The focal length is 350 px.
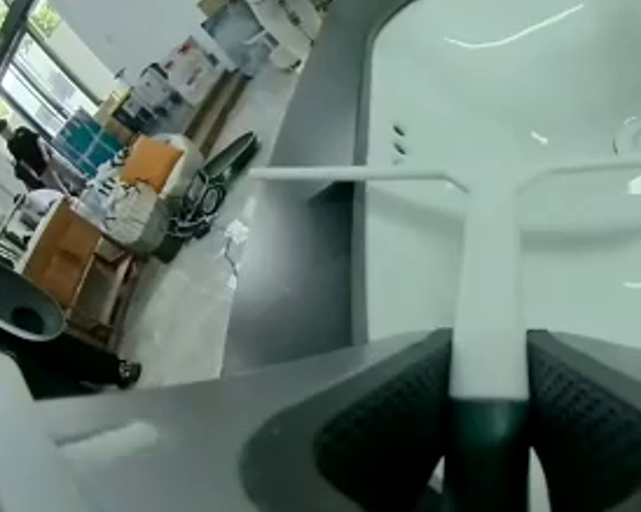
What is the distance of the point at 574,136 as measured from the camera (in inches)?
9.69

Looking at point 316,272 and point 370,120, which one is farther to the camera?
point 370,120

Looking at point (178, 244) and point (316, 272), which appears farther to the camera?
point (178, 244)

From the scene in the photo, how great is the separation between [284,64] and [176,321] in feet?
7.763

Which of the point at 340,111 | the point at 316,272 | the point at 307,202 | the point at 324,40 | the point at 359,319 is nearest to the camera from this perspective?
the point at 359,319

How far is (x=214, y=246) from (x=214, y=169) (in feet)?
1.934

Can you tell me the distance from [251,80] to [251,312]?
4.205 metres

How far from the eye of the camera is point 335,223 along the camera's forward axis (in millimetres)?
186

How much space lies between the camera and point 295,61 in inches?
122.01

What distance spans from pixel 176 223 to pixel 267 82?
1.754 metres

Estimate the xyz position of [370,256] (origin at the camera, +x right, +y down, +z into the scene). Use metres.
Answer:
(0.023, 0.000, 0.170)

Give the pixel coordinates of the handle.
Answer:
(487, 309)

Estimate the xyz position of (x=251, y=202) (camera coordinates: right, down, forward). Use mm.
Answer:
(-402, -297, 2175)

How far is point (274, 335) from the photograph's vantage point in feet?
0.587

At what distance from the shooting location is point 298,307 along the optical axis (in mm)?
176

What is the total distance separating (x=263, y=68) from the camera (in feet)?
12.449

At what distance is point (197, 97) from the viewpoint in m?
3.997

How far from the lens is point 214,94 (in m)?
3.941
